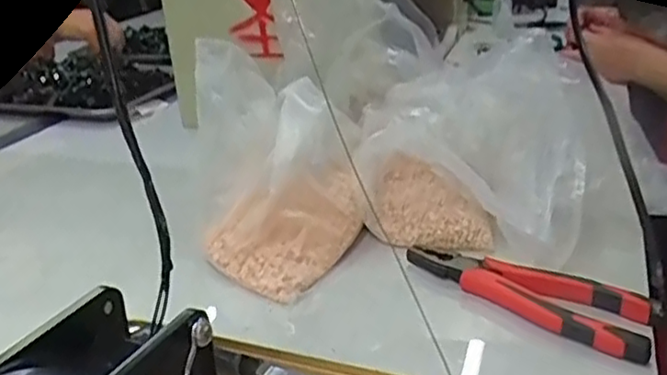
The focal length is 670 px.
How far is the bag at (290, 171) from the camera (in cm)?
60.3
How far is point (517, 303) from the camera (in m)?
0.500
